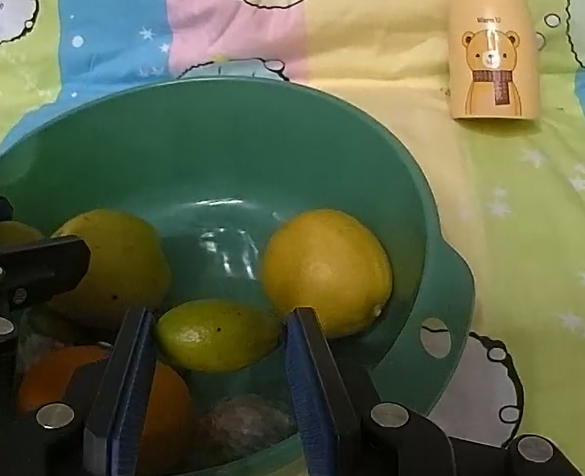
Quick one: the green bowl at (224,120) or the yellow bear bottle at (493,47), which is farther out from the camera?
the yellow bear bottle
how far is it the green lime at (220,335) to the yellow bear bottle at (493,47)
11.1 in
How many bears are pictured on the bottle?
There is one bear pictured on the bottle.
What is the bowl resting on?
A colorful patterned cloth
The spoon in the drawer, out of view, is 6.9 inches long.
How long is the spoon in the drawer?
The spoon in the drawer is 6.9 inches long.
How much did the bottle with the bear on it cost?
I can't tell the bottle's price from the photo.
